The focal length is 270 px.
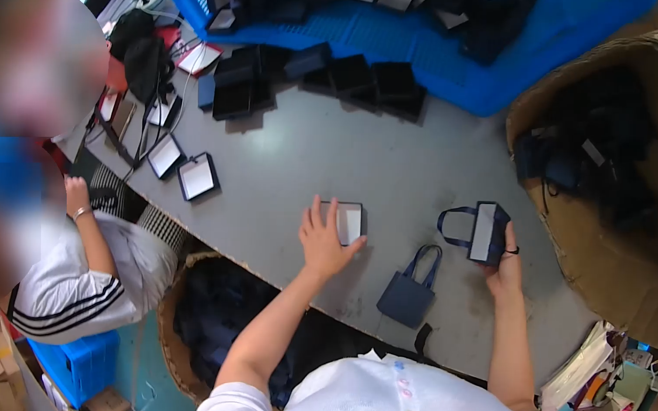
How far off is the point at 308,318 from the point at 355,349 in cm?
25.2

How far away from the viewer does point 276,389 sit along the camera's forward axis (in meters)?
0.371

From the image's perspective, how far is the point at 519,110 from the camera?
0.461 m

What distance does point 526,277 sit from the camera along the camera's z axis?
566mm

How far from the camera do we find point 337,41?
57.3 cm

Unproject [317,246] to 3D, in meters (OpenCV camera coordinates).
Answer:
(-0.021, 0.074, 0.489)

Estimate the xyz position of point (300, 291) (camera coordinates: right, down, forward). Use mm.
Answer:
(-48, 139, 426)

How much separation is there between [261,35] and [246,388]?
73.5cm

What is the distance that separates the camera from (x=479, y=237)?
1.247 feet

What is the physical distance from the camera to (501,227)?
0.357 meters

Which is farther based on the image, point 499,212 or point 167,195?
point 167,195

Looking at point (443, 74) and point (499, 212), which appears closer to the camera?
point (499, 212)

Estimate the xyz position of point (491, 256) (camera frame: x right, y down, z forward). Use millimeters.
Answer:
(238, 73, 339)

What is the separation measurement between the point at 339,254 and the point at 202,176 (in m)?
0.345

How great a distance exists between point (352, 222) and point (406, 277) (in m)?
0.166

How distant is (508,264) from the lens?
13.98 inches

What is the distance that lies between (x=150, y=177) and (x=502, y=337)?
0.823m

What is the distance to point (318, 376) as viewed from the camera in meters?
0.352

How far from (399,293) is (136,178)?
71.6 cm

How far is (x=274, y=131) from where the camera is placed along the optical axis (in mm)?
586

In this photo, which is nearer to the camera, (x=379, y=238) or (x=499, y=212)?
(x=499, y=212)
